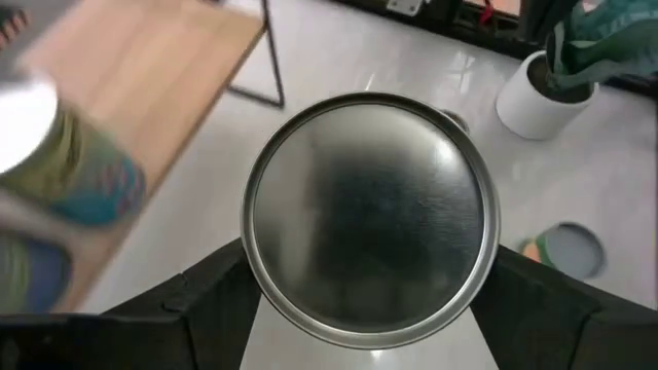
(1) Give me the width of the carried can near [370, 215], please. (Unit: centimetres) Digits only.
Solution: 6.9
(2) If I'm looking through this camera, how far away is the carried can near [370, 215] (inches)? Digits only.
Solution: 3.6
